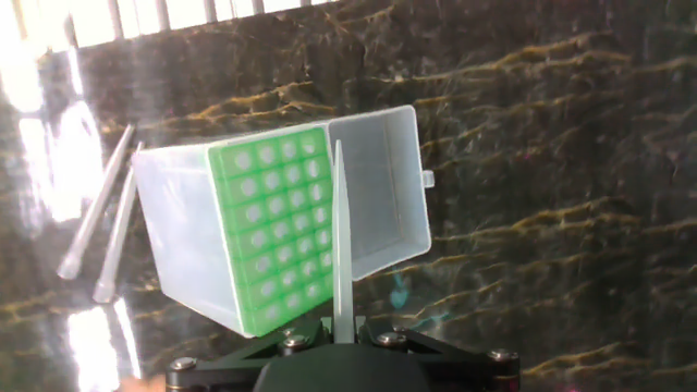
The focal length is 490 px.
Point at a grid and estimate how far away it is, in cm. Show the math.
Pixel: (272, 172)
Opposite edges: (265, 139), (298, 315)
Size in the image = √((298 - 265)² + (315 - 139)²) = 179 px
Real size ≈ 11.6 cm
Depth = focal length · real size / size in the image = 490 · 11.6 / 179 = 31.8 cm
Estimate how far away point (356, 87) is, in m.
0.424
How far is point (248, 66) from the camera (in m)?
0.419
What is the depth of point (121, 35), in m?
0.413
